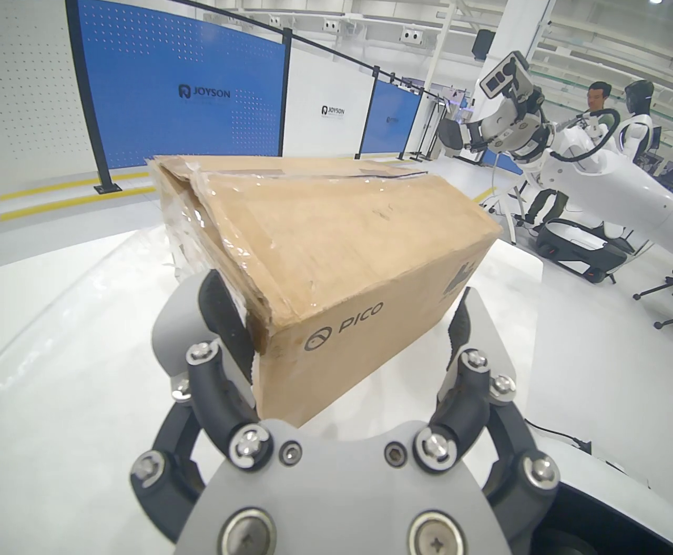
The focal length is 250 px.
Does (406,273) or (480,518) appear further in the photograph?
(406,273)

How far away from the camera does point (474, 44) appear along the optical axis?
426.6cm

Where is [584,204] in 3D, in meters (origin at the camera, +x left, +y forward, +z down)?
(-0.410, 0.402, -0.125)

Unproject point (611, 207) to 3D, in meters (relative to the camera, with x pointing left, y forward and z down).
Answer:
(-0.436, 0.375, -0.115)

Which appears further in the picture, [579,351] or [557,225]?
[557,225]

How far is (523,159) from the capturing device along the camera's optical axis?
0.39 meters

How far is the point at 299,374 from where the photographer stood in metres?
0.15

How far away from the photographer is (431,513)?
0.05m

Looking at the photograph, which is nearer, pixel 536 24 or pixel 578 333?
pixel 578 333

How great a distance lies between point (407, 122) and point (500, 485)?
4545 millimetres

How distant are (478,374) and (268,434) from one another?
63 millimetres

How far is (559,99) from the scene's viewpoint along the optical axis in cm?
458.5

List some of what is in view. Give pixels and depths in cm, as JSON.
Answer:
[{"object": "white table", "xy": [79, 341], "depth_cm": 24.1}, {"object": "box", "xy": [336, 237], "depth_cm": 15.9}]

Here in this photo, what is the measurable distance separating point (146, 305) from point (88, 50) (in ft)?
6.38

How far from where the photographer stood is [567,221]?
7.460ft

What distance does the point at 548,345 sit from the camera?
1.43 meters

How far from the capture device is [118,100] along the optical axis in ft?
4.70
